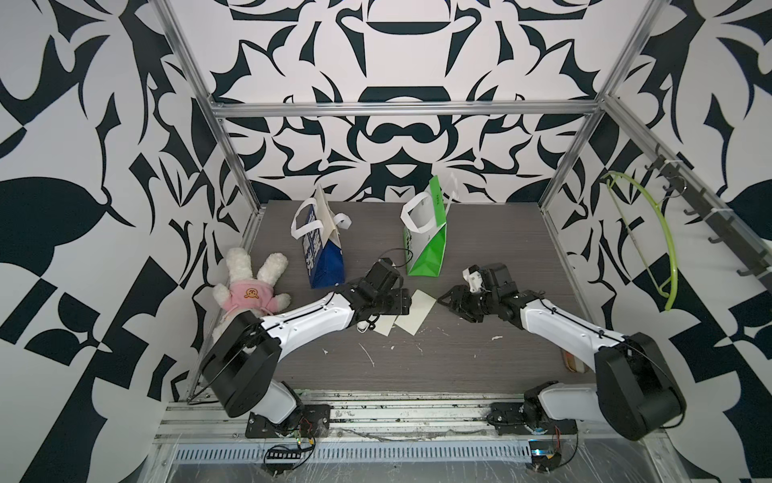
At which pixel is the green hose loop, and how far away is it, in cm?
(661, 291), 71.0 cm
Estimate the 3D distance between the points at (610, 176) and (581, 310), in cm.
42.4
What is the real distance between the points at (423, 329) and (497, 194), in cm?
65.0
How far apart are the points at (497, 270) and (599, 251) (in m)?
0.49
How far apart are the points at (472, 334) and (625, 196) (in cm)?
58.3
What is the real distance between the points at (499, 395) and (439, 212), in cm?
50.8
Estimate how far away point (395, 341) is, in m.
0.88
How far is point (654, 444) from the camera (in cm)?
72.6
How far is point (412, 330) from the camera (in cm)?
90.0
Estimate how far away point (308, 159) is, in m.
1.11
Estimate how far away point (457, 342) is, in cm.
88.1
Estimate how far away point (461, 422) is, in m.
0.76
